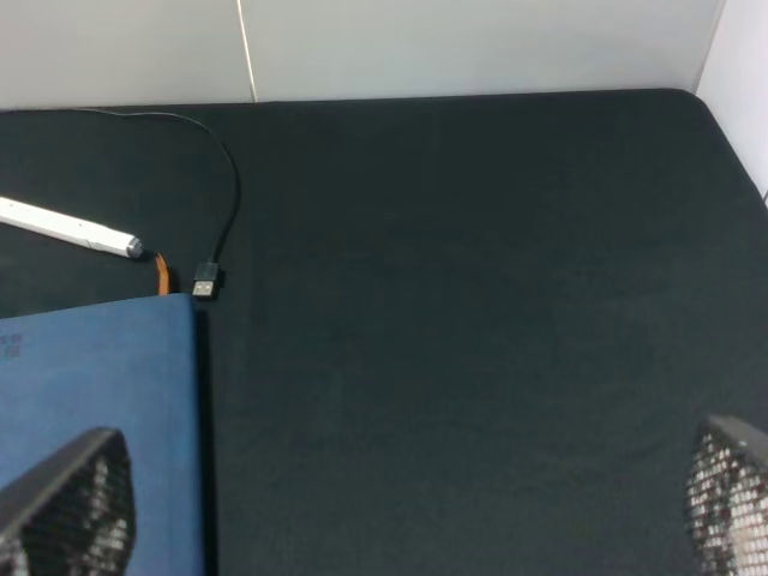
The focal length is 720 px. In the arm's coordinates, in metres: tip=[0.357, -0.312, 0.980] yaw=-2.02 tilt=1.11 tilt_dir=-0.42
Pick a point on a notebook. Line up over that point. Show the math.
Notebook: at (97, 384)
Spot straight below the gripper: below the picture
Offset right in the picture ≈ -0.168 m
Offset up in the picture ≈ 0.166 m
Picture right, in the arm's axes = (cos(yaw), sin(yaw)) = (cos(-2.02), sin(-2.02)) = (-0.434, -0.901)
Picture up, in the arm's axes = (-sin(yaw), cos(yaw)) = (0.901, -0.434)
Move = offset right × picture right + offset up × picture up = -0.168 × (-0.434, -0.901) + 0.166 × (0.901, -0.434) = (0.222, 0.079) m
Target = tip + move = (0.357, -0.312) + (0.222, 0.079) = (0.579, -0.233) m
Distance to move = √(0.222² + 0.079²) = 0.236 m
Lined up before the move (within 0.02 m)? 0.236 ≥ 0.02, so no
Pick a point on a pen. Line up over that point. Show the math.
Pen: at (66, 227)
Spot straight below the gripper: below the picture
Offset right in the picture ≈ -0.230 m
Offset up in the picture ≈ 0.307 m
Picture right, in the arm's axes = (cos(yaw), sin(yaw)) = (cos(-2.02), sin(-2.02)) = (-0.434, -0.901)
Picture up, in the arm's axes = (-sin(yaw), cos(yaw)) = (0.901, -0.434)
Move = offset right × picture right + offset up × picture up = -0.230 × (-0.434, -0.901) + 0.307 × (0.901, -0.434) = (0.376, 0.074) m
Target = tip + move = (0.357, -0.312) + (0.376, 0.074) = (0.733, -0.238) m
Distance to move = √(0.376² + 0.074²) = 0.383 m
Lined up before the move (within 0.02 m)? 0.383 ≥ 0.02, so no
